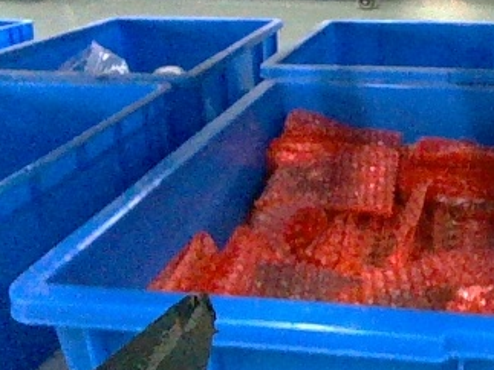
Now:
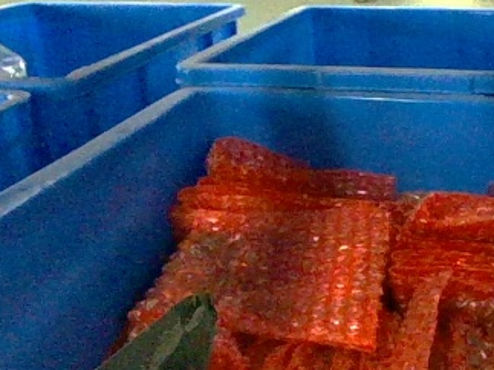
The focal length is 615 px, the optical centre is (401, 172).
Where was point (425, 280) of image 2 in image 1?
[418, 185]
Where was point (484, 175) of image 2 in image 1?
[457, 133]
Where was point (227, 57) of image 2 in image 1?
[288, 59]
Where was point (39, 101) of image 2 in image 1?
[175, 89]
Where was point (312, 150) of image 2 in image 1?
[348, 119]
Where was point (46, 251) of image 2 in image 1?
[221, 161]
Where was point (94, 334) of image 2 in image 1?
[237, 211]
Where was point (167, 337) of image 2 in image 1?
on the gripper
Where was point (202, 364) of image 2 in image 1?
on the gripper
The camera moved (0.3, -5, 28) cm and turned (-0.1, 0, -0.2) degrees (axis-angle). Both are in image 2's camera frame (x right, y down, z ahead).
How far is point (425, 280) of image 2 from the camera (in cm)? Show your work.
Same point in image 1: (418, 185)
Lens distortion: small
Corrected for the turn = (418, 185) rotated by (0.1, 0, 0.2) degrees = (418, 184)
Parallax in y = 184 - 280 = -96 px
Pixels from centre = 184 - 172 = 12 px
Depth = (focal length * move down - pixels from centre * move ahead) / parallax = (615 * (-5) - 12 * 28) / (-96) = (-3075 - 336) / (-96) = -3411 / (-96) = 35.5 cm
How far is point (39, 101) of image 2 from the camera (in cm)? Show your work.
Same point in image 1: (175, 89)
Lens distortion: small
Corrected for the turn = (175, 89) rotated by (0.1, 0, 0.2) degrees = (175, 87)
Parallax in x = 175 - 39 = 136 px
Pixels from centre = 175 - 401 = -226 px
Depth = (focal length * move right - pixels from centre * move ahead) / parallax = (615 * 0.3 - (-226) * 28) / 136 = (184.5 - (-6328)) / 136 = 6512.5 / 136 = 47.9 cm
